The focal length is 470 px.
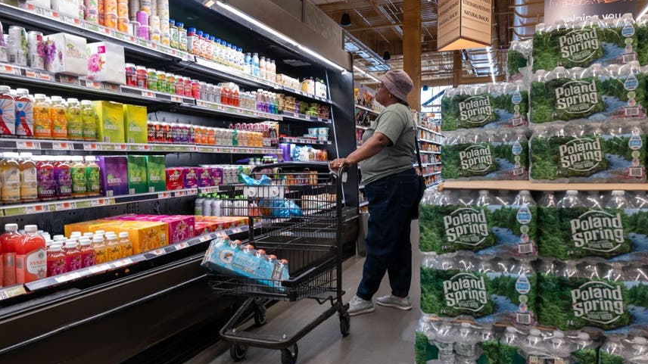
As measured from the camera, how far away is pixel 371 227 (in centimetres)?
355

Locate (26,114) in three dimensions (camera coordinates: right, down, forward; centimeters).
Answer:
(-139, -32, 221)

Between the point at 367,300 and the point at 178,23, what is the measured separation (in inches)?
97.4

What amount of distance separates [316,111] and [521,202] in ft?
12.4

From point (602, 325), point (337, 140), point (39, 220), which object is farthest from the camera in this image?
point (337, 140)

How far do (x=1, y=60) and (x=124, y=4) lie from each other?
3.12ft

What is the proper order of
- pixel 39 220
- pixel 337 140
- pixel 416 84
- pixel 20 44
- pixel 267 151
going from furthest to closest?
pixel 416 84
pixel 337 140
pixel 267 151
pixel 39 220
pixel 20 44

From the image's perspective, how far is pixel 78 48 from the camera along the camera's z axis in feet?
7.91

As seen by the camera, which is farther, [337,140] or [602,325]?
[337,140]

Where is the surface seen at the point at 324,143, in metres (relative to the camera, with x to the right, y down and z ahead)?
(0.01, -0.48, 5.80)

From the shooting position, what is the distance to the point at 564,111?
6.57ft

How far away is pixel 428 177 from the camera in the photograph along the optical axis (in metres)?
12.1

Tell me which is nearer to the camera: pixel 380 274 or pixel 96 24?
pixel 96 24

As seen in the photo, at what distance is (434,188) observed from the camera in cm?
226

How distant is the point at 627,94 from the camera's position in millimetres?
1924

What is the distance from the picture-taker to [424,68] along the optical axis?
2227 centimetres

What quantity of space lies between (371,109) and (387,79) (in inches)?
127

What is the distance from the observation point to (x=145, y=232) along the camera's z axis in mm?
2704

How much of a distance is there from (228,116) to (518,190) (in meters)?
3.07

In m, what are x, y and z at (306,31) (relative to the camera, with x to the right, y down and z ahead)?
(-0.17, -1.50, 4.69)

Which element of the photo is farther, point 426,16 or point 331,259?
point 426,16

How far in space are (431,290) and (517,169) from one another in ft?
2.19

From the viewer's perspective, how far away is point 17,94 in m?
2.22
